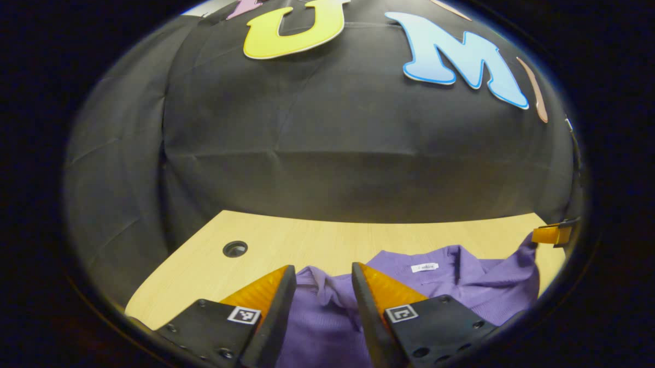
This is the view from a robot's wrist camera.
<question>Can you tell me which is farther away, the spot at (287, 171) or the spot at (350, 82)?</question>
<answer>spot at (287, 171)</answer>
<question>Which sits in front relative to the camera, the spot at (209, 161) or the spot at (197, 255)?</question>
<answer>spot at (197, 255)</answer>
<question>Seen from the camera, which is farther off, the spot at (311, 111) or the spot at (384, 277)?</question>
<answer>spot at (311, 111)</answer>
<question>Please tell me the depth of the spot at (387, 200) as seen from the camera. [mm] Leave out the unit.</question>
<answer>389</answer>
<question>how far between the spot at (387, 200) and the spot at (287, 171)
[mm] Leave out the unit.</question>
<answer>252</answer>
